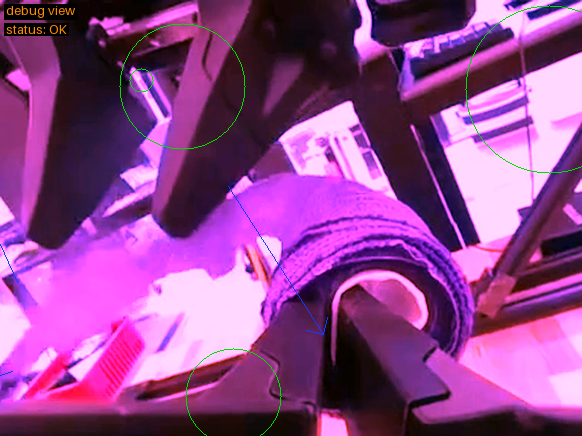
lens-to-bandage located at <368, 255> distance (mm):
104
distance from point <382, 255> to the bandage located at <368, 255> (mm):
3
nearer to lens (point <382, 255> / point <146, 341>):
point <382, 255>
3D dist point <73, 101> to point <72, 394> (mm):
2372
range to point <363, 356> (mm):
78
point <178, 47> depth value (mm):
180
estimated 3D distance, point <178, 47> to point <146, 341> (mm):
2722
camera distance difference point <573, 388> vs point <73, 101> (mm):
252
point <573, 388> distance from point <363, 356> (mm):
421
